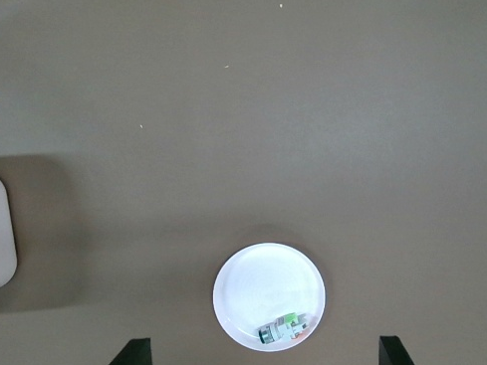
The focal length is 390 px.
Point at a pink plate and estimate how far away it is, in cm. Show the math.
Position in the image: (268, 298)
Endpoints: (213, 297), (325, 297)
Size in pixels = 325 - 213 = 112 px
Actual size ≈ 18.5 cm
Depth = focal length · actual size / size in pixels = 390 · 18.5 / 112 = 64.4 cm
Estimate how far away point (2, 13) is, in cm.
59.8
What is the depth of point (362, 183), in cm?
63.4
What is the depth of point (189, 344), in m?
0.65
